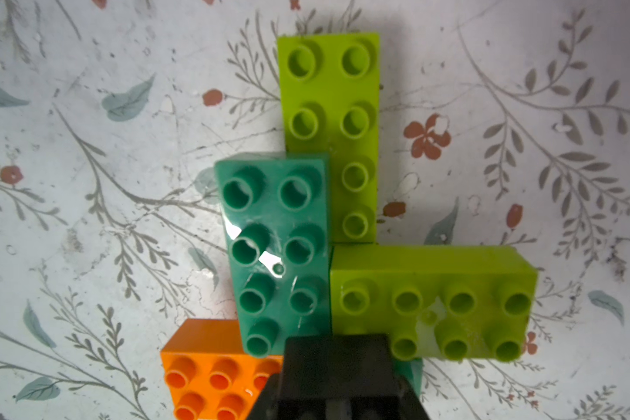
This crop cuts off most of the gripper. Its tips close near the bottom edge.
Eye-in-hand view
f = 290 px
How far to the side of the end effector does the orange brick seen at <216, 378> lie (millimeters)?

46 mm left.

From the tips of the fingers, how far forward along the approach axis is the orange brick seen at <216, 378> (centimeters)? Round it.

1 cm.

